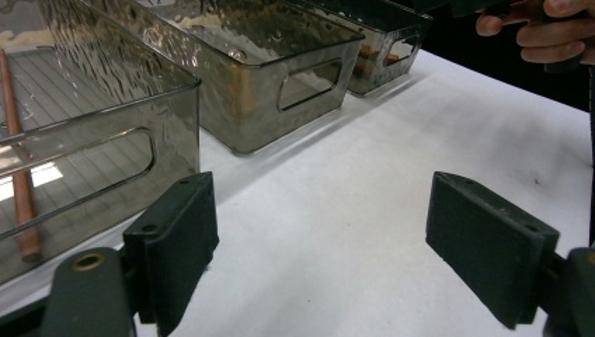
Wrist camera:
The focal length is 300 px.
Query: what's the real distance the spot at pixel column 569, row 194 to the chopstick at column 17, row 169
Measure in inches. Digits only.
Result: 16.0
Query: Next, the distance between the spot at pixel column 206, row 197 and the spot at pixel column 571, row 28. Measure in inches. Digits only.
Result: 12.8
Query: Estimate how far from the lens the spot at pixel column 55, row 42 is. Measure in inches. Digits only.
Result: 12.0
